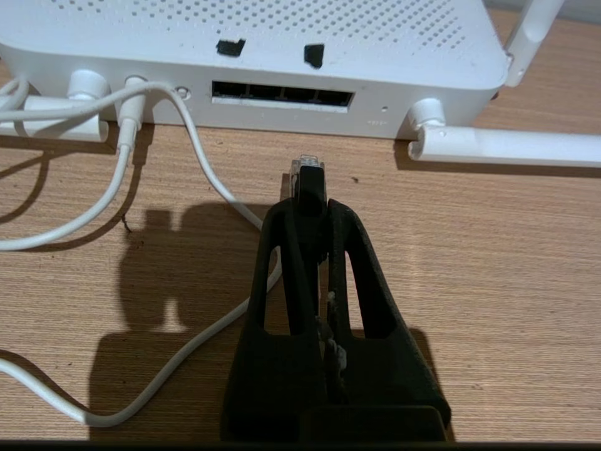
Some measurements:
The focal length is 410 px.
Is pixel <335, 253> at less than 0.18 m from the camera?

yes

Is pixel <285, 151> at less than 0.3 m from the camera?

yes

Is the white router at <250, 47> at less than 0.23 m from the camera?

yes

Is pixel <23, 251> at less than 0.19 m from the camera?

yes

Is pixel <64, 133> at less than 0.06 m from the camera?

no

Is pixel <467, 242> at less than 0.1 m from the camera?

no

